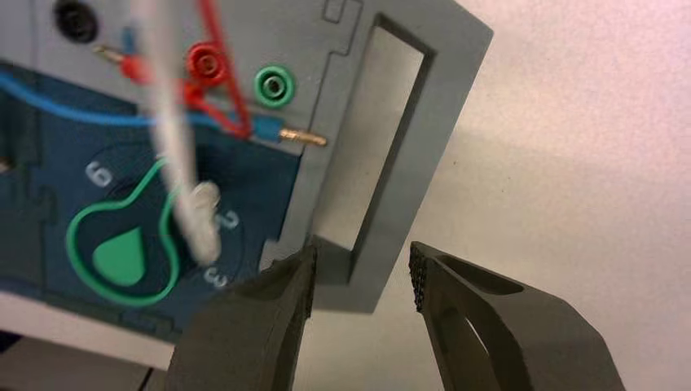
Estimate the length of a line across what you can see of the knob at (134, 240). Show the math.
Actual size ≈ 3.9 cm
Endpoints: (108, 198), (168, 293)
Size in pixels = √((168 - 108)² + (293 - 198)²) = 112 px
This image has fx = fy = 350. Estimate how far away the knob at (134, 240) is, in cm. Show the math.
Distance = focal length × actual size / size in pixels = 350 × 3.9 / 112 = 12.2 cm
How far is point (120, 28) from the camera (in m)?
0.113
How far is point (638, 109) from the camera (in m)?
0.186
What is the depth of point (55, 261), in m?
0.149
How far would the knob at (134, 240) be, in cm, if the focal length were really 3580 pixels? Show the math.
Distance = focal length × actual size / size in pixels = 3580 × 3.9 / 112 = 124.7 cm
